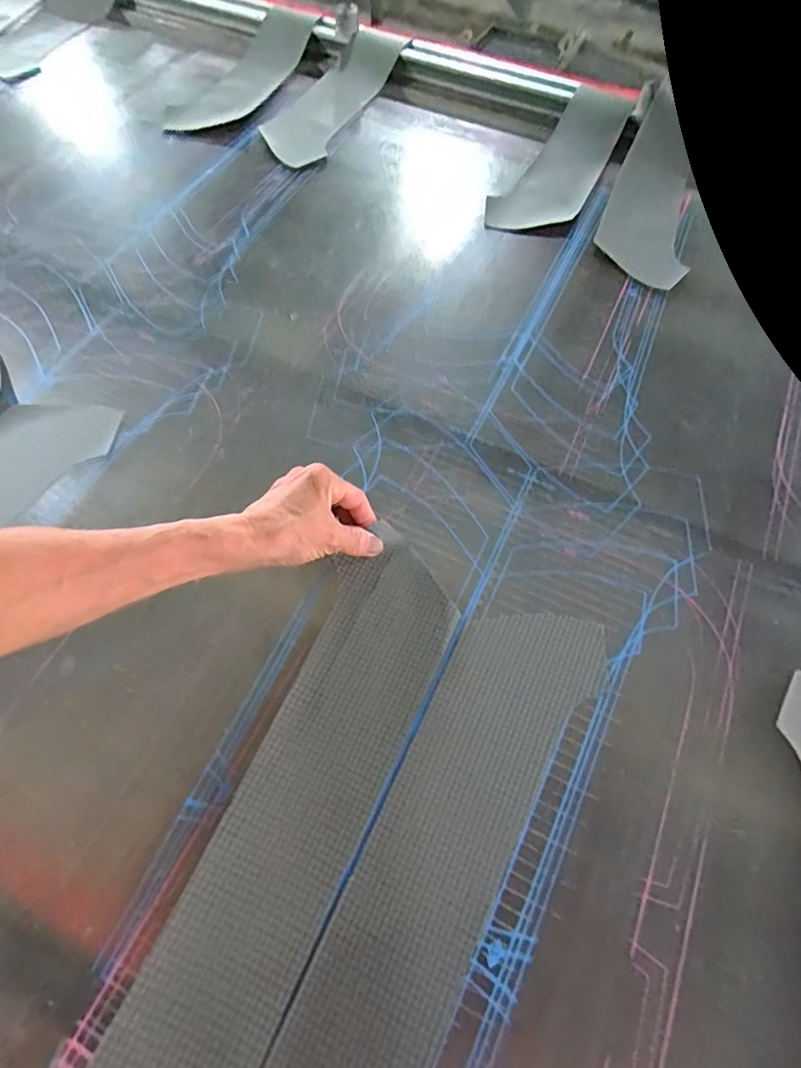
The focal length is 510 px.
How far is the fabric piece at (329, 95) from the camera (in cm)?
77.1
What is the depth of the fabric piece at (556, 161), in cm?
70.6
